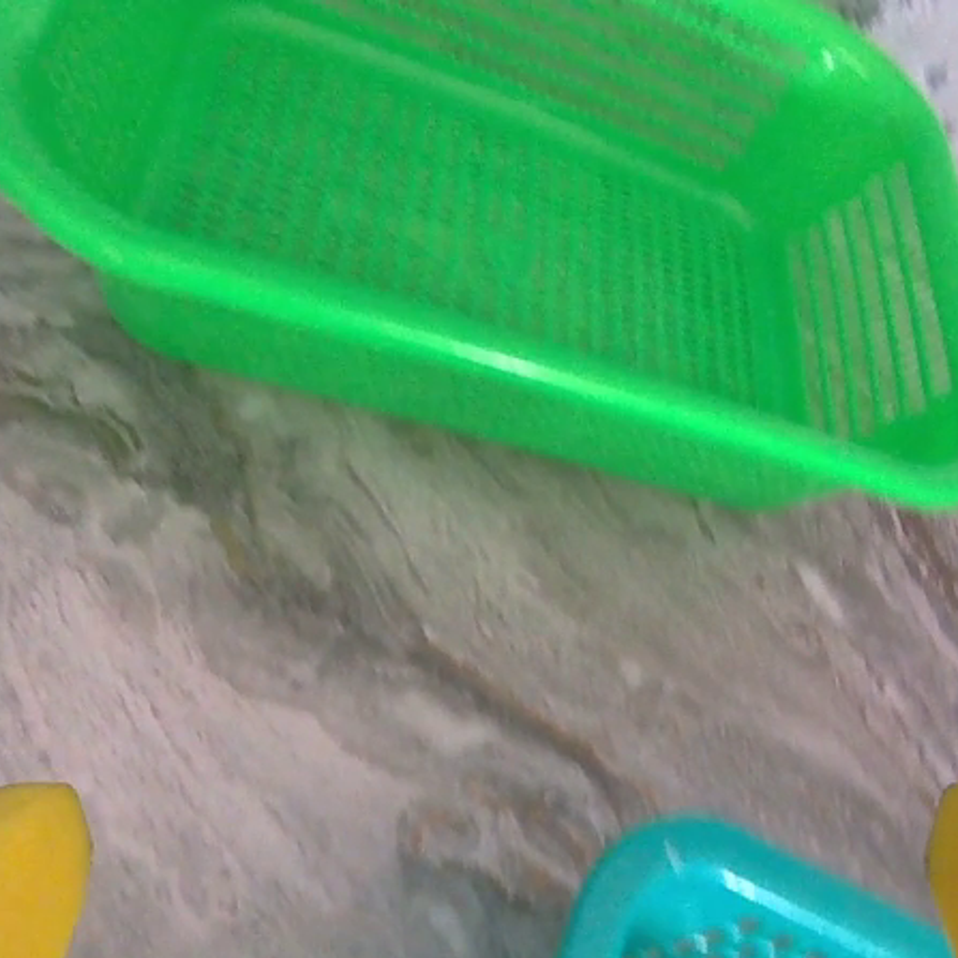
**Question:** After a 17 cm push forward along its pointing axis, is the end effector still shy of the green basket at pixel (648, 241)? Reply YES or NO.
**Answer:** YES

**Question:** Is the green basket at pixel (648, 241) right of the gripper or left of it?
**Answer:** Confirmed: right.

